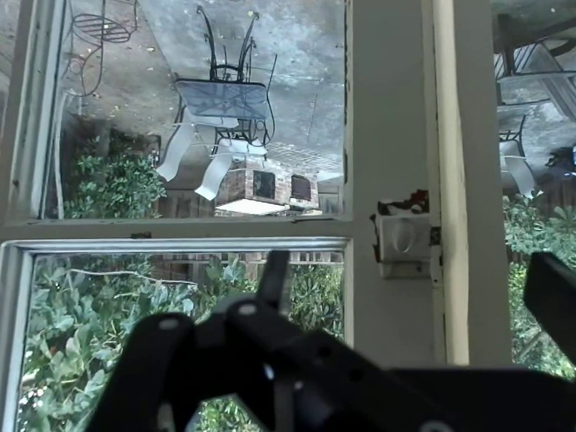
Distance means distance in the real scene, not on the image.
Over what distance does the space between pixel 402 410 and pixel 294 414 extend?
3.6 cm

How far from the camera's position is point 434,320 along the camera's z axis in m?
0.26

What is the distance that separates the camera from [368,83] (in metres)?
0.28

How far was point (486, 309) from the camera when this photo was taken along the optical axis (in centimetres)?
34.3

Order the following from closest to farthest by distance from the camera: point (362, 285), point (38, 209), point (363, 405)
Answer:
point (363, 405) < point (362, 285) < point (38, 209)

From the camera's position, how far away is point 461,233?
14.06 inches

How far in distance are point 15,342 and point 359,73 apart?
0.29 m

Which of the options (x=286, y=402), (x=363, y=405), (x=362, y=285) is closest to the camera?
(x=363, y=405)

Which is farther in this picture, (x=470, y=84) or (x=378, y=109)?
(x=470, y=84)

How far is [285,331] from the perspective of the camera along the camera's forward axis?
4.05 inches

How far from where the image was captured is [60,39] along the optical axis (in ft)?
1.19

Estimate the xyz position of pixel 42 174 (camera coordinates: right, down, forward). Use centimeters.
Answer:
(-17.8, -3.0, 33.8)

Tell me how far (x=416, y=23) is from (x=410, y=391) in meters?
0.27

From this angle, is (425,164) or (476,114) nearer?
(425,164)

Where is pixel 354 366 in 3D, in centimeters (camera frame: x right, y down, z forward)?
(1.3, 3.0, 8.6)

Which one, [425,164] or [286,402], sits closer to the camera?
[286,402]

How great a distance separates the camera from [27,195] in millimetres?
328

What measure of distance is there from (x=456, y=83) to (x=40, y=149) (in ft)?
1.11

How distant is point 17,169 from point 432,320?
29.6cm

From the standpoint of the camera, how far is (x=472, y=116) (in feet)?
1.22

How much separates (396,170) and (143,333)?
0.662 feet

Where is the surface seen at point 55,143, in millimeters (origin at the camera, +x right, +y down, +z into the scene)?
(-175, -55, 350)

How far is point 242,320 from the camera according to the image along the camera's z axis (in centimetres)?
11.1
